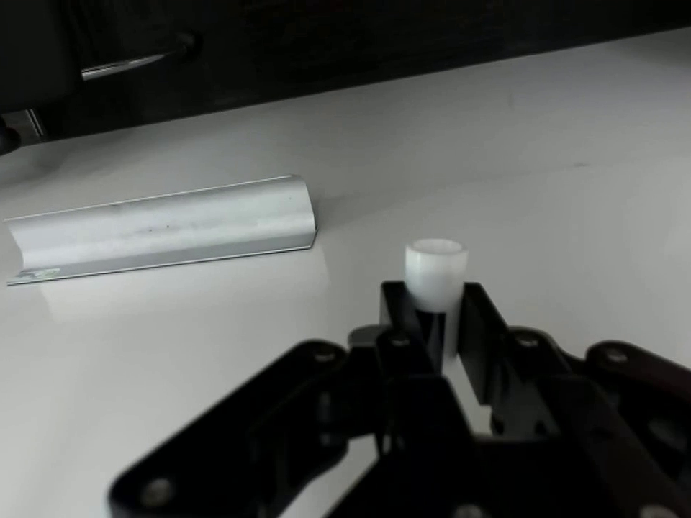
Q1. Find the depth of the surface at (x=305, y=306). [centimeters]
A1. 37.7cm from the camera.

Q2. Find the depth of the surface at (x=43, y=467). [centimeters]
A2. 28.4cm from the camera.

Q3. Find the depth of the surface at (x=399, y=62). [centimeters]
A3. 133.2cm from the camera.

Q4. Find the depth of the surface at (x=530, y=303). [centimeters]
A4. 32.8cm from the camera.

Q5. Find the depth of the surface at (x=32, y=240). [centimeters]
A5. 53.2cm from the camera.

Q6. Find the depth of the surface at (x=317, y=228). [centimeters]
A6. 49.6cm from the camera.

